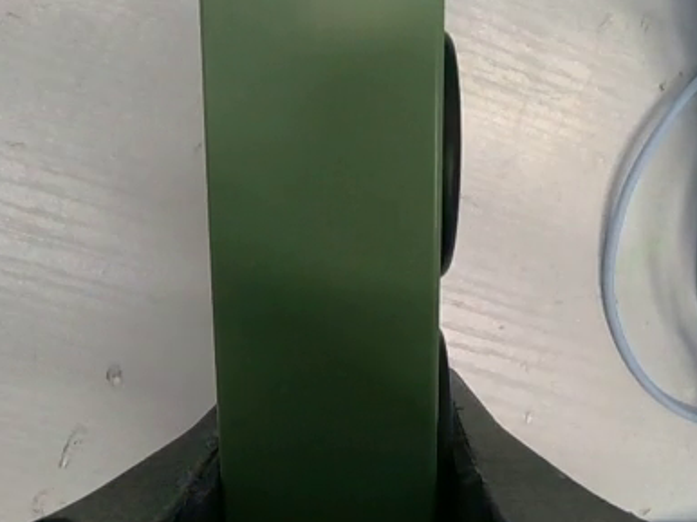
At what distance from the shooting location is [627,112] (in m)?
0.19

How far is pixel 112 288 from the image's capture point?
174 mm

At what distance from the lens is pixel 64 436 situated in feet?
0.60

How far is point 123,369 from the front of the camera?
0.18 m

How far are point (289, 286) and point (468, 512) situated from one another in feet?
0.11

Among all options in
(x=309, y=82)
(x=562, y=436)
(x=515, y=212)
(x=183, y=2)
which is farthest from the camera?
(x=562, y=436)

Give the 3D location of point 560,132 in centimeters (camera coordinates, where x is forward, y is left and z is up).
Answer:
(18.7, -5.8, 3.5)

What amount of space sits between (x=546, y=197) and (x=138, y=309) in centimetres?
11.1

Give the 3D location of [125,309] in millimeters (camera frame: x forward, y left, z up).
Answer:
(176, 54, -12)

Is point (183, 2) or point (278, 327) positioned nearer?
point (278, 327)

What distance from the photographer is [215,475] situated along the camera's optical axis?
0.10 meters

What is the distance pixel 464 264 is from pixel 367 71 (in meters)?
0.12

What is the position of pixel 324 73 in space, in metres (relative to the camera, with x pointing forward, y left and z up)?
(0.080, 0.003, 0.021)

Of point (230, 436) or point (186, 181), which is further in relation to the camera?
point (186, 181)

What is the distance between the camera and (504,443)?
0.10 meters

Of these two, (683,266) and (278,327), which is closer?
(278,327)

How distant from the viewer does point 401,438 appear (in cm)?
8.8

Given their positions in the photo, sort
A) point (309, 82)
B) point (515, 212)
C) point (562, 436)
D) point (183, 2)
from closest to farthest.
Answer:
point (309, 82), point (183, 2), point (515, 212), point (562, 436)

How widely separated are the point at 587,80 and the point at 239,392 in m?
0.14

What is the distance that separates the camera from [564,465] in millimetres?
216

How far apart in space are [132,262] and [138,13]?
5.8cm

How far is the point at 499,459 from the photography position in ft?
0.31

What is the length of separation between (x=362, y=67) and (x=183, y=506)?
0.179 ft
